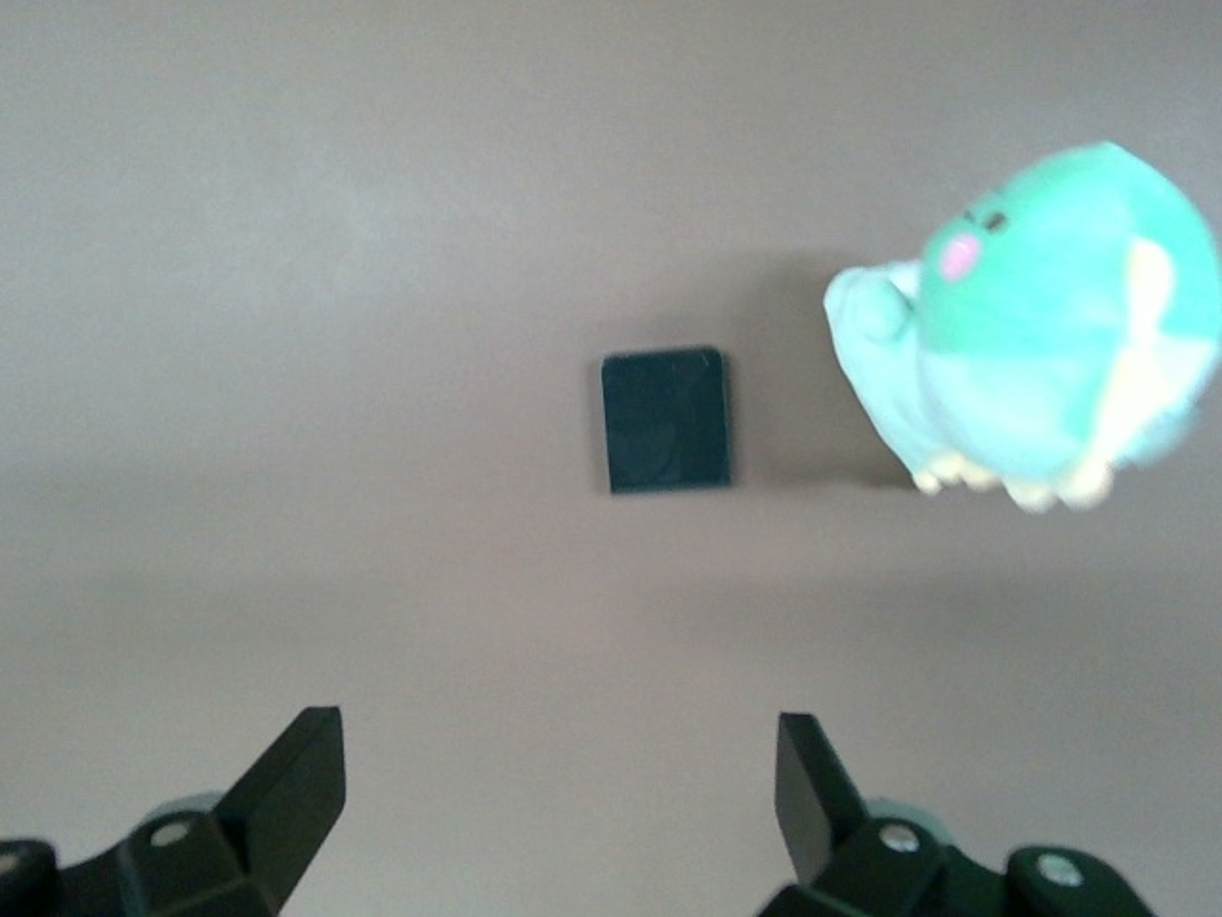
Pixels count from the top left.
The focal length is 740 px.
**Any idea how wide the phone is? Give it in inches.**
2.8

